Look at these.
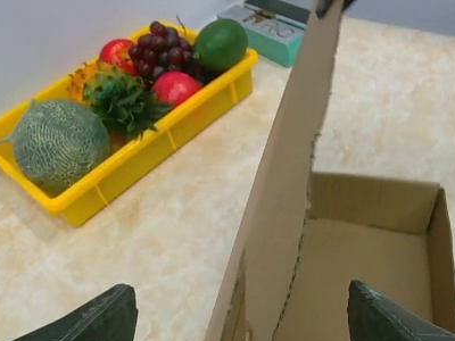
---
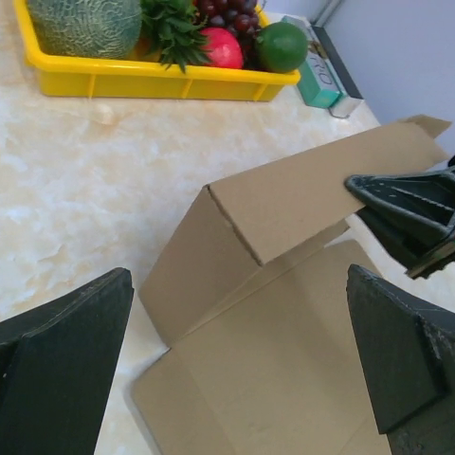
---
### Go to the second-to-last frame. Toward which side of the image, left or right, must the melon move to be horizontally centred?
right

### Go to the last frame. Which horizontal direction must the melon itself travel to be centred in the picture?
right

